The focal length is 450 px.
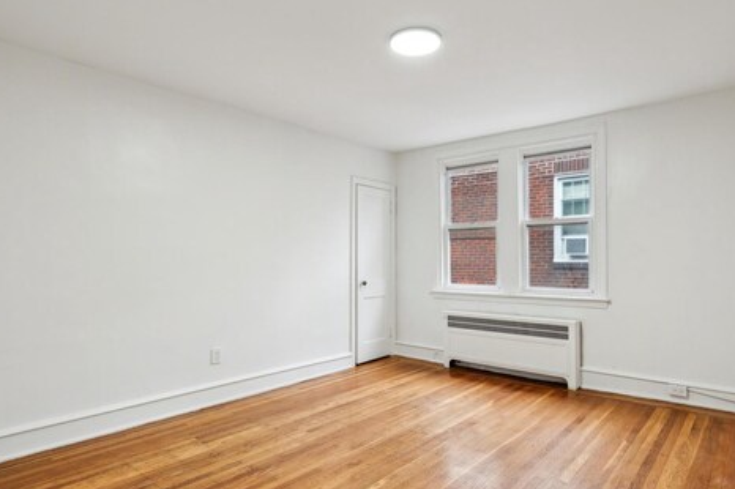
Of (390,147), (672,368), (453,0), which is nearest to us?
(453,0)

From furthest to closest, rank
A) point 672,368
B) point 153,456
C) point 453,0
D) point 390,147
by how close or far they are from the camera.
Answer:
point 390,147 > point 672,368 > point 153,456 > point 453,0

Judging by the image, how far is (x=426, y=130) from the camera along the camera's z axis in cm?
488

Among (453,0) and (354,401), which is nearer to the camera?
(453,0)

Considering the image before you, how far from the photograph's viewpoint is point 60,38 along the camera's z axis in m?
2.96

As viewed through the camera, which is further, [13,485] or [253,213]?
[253,213]

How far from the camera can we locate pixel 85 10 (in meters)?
2.64

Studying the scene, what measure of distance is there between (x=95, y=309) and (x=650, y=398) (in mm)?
4593

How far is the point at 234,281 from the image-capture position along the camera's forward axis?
4.14 m

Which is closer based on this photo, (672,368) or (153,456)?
(153,456)

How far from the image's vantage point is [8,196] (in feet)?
9.74

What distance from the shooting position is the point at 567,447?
2.91 m

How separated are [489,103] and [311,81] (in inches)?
61.8

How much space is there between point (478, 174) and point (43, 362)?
4433 mm

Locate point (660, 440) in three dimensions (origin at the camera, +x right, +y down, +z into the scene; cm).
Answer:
(203, 136, 297)

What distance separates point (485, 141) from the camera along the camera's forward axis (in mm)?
5116

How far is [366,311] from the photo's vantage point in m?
5.47

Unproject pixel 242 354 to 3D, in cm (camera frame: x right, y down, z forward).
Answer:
(-115, 102, 415)

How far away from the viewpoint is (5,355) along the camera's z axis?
9.52 feet

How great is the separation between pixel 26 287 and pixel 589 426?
13.2 ft

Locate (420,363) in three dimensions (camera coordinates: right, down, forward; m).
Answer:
(0.66, 1.47, 5.41)

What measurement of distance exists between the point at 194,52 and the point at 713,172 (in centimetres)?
410

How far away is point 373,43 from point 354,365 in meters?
3.57
